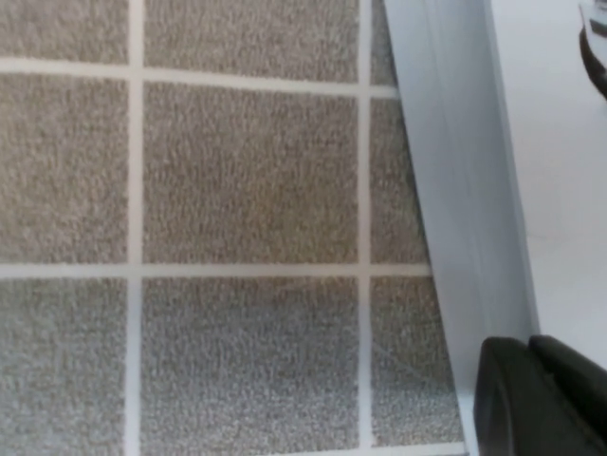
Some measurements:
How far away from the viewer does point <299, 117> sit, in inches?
4.8

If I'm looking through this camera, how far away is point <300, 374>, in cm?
11.8

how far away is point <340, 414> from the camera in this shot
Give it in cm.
11.9

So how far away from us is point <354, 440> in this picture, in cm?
11.9

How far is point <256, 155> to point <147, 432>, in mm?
59

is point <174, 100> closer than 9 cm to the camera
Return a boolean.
False

